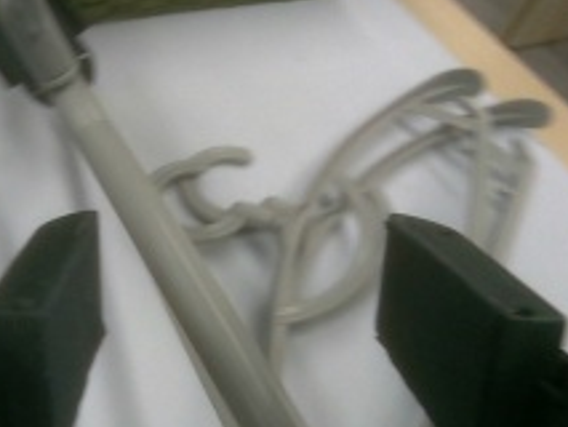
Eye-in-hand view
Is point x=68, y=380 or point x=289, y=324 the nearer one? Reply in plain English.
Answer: It looks like point x=68, y=380 is nearer.
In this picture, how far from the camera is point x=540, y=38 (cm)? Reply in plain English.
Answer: About 193.1 centimeters from the camera.
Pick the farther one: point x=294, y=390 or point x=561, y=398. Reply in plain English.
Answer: That's point x=294, y=390.
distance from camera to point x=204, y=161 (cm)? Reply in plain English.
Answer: That's 35.7 centimeters.
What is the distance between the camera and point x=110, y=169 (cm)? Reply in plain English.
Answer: About 19.8 centimeters.
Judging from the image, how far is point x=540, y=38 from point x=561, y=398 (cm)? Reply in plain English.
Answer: Best guess: 207.6 centimeters.
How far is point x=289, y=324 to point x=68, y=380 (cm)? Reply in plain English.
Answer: Straight line: 23.0 centimeters.
